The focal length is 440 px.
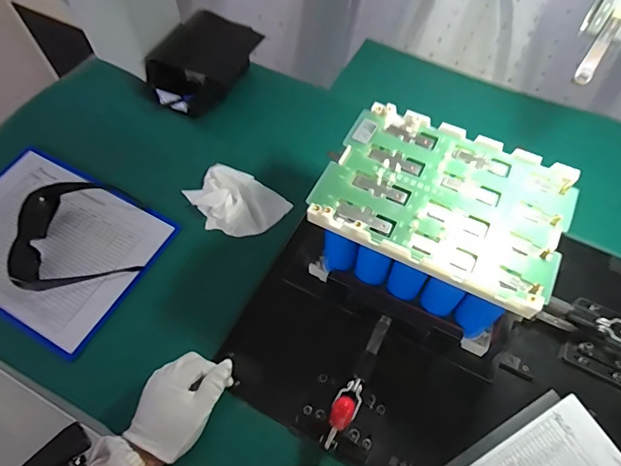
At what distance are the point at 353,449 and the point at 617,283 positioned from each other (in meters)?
0.418

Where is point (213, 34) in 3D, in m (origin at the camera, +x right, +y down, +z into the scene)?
(-0.159, -0.325, 0.715)

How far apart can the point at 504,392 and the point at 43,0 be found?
1.349 meters

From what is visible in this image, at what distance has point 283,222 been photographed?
640 millimetres

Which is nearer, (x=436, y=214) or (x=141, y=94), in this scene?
(x=436, y=214)

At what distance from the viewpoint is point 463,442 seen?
485 millimetres

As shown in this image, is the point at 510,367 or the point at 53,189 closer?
the point at 510,367

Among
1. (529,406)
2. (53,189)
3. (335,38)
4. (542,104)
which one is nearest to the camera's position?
(529,406)

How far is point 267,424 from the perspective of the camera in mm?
502

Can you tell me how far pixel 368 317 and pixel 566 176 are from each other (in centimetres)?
26.6

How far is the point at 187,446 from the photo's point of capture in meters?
0.449

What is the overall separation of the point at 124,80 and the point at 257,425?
591 mm

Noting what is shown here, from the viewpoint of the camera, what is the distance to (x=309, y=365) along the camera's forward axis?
0.525 meters

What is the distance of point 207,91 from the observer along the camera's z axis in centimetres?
68.8

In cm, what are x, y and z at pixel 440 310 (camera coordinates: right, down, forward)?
(15.0, 8.9, 50.1)

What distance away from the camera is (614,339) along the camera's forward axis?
0.499 metres

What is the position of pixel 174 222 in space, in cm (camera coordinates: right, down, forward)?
(-19.8, -1.5, 63.7)

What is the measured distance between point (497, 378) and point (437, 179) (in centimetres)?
24.8

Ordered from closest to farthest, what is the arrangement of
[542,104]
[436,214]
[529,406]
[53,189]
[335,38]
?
[436,214]
[529,406]
[53,189]
[542,104]
[335,38]

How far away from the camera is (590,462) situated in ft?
1.547

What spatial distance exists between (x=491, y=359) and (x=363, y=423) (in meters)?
0.166

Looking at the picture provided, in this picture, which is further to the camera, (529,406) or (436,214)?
(529,406)

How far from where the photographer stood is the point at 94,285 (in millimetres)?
582
